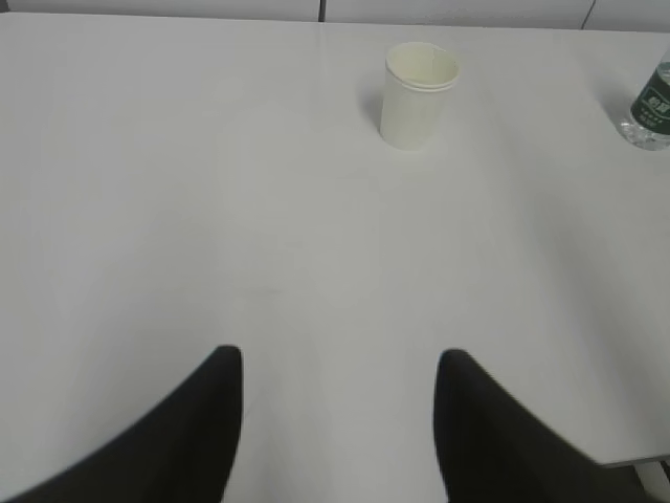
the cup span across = 0.06 m
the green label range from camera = 0.54 m
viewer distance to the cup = 0.52 m
